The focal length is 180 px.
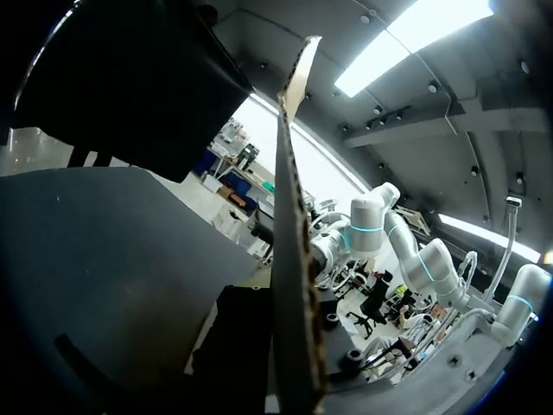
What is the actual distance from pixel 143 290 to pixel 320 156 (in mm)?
5061

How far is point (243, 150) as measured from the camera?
4.327 meters

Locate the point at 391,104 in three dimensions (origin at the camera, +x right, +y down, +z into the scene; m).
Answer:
(1.926, -1.669, 2.310)

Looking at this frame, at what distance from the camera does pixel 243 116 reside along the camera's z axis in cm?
461.8

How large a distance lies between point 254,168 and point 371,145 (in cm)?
313.7

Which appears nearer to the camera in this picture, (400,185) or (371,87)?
(371,87)

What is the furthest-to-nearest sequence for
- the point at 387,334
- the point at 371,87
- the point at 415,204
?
1. the point at 415,204
2. the point at 387,334
3. the point at 371,87

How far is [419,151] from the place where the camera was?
8.920 feet

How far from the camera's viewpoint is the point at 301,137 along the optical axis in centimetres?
477.3

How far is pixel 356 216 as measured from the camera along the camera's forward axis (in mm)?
482

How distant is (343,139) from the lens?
4421 millimetres

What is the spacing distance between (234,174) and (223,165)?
359 millimetres

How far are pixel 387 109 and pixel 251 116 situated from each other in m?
3.517

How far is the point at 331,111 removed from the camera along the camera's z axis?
4143 millimetres

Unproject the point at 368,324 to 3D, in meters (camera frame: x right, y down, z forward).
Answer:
(1.613, 2.169, 2.418)

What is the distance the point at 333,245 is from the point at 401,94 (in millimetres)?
2884

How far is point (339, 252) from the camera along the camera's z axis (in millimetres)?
485

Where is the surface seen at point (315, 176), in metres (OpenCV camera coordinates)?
(1.039, -0.716, 4.903)

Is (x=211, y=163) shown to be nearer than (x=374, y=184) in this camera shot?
Yes

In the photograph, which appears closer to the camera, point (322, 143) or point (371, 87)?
point (371, 87)

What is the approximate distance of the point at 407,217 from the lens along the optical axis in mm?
4176

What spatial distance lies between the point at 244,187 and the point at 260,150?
1123 mm

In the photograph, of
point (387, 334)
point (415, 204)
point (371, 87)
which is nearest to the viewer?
point (371, 87)
